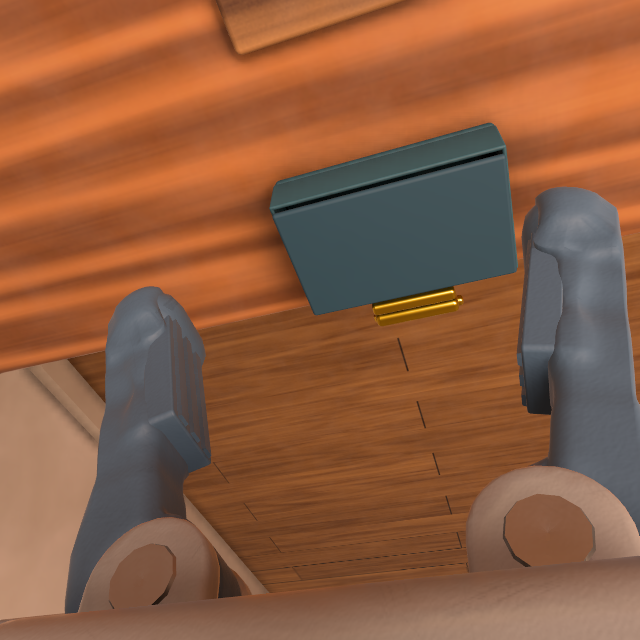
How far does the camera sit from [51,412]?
1611 mm

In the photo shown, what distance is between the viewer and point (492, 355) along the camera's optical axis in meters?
1.580

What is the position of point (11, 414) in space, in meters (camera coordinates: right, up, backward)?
(-0.814, -0.249, -1.469)

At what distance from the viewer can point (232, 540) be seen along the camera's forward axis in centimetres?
235.9

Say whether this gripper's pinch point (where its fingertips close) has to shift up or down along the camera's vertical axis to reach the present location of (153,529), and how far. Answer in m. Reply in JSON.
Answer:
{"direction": "down", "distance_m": 0.038}

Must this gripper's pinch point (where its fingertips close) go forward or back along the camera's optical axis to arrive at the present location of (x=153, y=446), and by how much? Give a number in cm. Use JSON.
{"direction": "back", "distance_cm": 2.9}

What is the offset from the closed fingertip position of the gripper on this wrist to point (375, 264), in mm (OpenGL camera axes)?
(34, 31, -281)

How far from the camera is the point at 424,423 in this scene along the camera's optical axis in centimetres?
179.3

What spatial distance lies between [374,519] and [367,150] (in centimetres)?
203.1

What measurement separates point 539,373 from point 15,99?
41.5 centimetres

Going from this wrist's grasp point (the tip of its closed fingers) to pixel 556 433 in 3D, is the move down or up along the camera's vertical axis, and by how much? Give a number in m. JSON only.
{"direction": "down", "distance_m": 0.024}

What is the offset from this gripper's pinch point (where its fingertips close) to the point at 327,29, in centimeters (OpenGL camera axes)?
(-0.1, 17.2, -22.4)

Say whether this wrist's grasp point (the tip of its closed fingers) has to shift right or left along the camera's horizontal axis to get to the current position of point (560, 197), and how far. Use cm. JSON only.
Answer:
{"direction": "right", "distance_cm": 3.7}

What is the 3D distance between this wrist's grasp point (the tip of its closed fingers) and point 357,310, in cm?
136.5

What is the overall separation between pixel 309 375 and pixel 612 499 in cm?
160.6

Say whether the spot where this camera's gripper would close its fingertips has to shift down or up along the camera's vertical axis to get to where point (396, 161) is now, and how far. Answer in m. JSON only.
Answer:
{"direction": "up", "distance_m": 0.099}

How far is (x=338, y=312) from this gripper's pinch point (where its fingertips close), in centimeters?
137.0

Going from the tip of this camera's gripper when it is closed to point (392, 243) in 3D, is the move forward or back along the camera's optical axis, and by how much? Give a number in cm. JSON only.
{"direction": "forward", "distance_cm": 26.8}

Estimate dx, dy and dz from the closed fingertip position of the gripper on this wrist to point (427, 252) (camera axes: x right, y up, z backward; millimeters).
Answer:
(70, 39, -273)

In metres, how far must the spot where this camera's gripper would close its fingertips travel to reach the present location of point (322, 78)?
0.286
